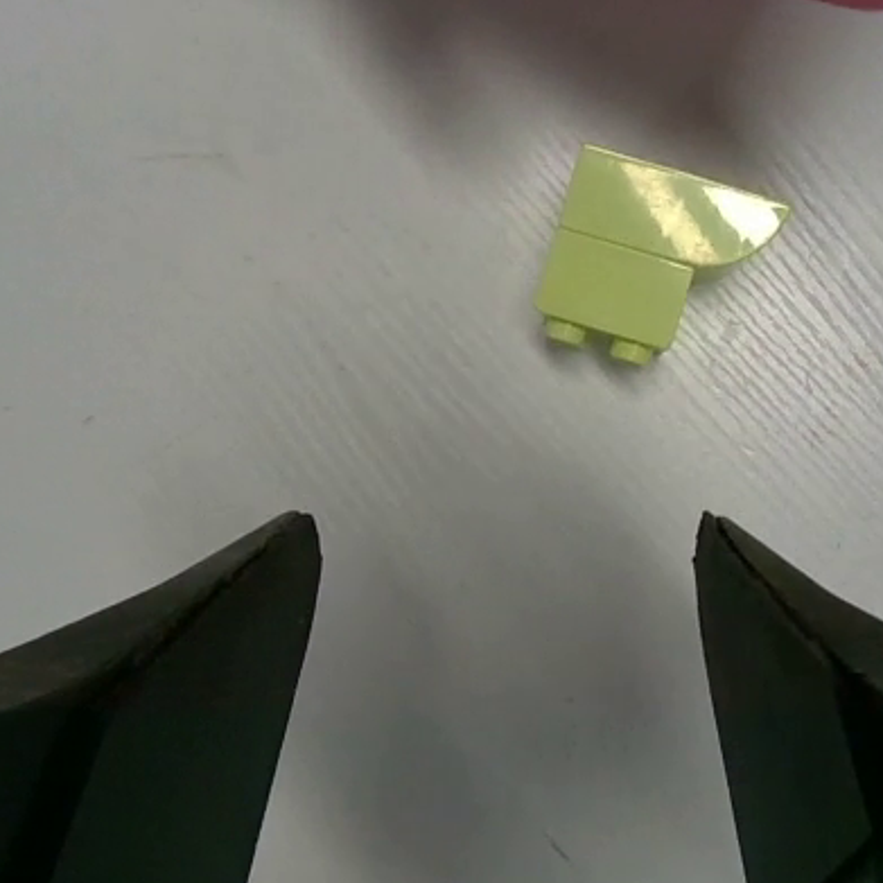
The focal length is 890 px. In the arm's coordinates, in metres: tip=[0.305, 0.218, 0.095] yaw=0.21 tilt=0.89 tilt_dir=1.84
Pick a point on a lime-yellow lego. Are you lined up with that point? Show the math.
Lime-yellow lego: pixel (644, 226)
Spot straight below the gripper: (542, 501)
Gap right in the image ~ 0.025 m
Gap up in the image ~ 0.062 m
Image right, in the arm's axes = (cos(yaw), sin(yaw)) = (cos(0.21), sin(0.21)) = (0.978, 0.208)
Image up, in the arm's axes = (-sin(yaw), cos(yaw)) = (-0.208, 0.978)
Move = gap right * image right + gap up * image up = 0.025 * (0.978, 0.208) + 0.062 * (-0.208, 0.978) = (0.012, 0.066) m
Goal = tip + move = (0.305, 0.218) + (0.012, 0.066) = (0.317, 0.284) m
Length of the move = sqrt(0.012**2 + 0.066**2) = 0.067 m
Lined up (within 0.02 m)? 0.067 >= 0.02, so no
